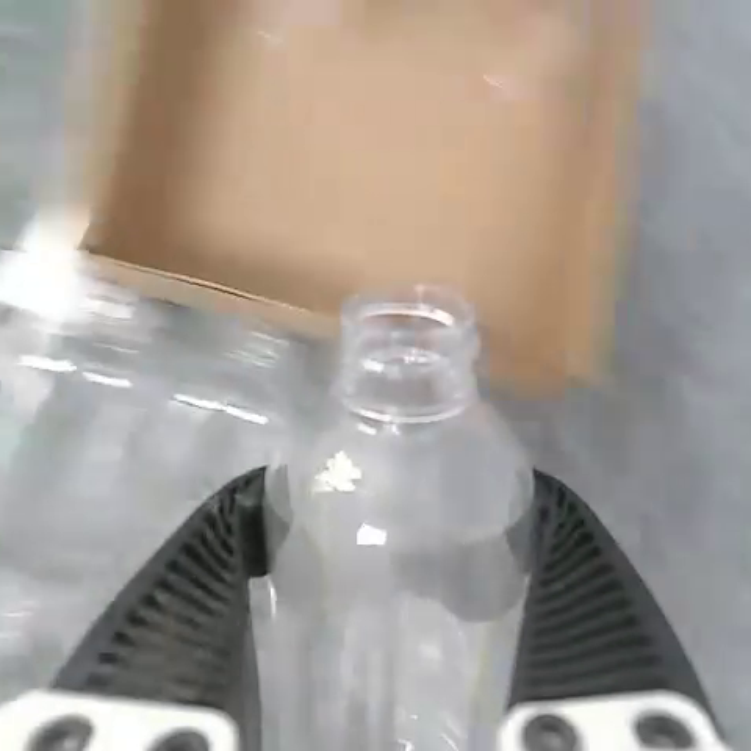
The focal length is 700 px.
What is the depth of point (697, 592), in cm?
26.3
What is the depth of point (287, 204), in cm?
25.4
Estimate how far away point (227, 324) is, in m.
0.245
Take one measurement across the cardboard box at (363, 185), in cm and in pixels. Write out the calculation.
Actual size ≈ 16.5 cm
Edges: (77, 175), (621, 194)
Size in the image = sqrt((621 - 77)^2 + (194 - 175)^2) = 544 px
